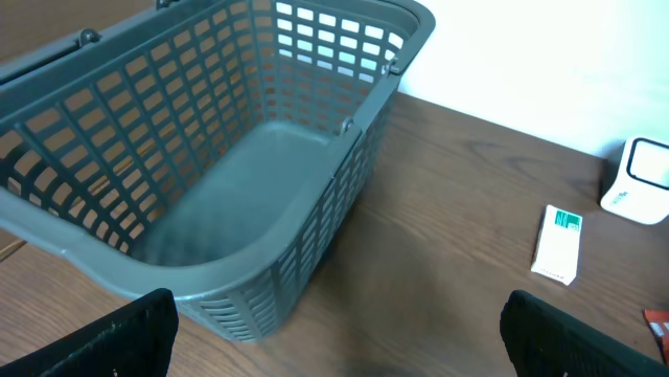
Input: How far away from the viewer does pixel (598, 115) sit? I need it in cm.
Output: 61.6 centimetres.
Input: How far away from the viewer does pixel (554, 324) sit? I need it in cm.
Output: 7.4 centimetres.
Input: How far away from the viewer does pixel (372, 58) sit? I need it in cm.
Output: 49.3 centimetres.
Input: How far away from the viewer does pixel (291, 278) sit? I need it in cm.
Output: 32.4 centimetres.
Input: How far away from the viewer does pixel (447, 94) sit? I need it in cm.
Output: 72.9 centimetres.
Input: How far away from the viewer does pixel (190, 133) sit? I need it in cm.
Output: 50.1 centimetres.
